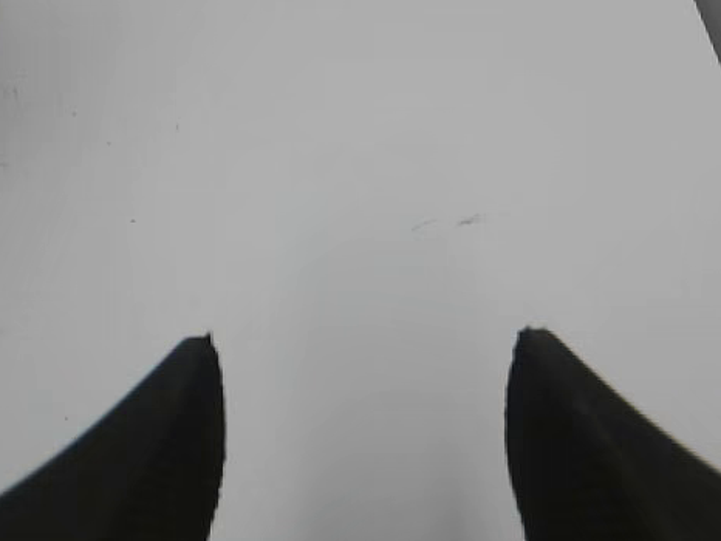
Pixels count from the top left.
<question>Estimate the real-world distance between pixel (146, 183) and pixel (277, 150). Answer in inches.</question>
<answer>Straight line: 3 inches.</answer>
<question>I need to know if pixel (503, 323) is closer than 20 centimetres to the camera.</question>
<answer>no</answer>
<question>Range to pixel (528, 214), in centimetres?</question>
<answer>I'd say 40 centimetres.</answer>
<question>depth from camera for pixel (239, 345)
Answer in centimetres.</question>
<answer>About 36 centimetres.</answer>
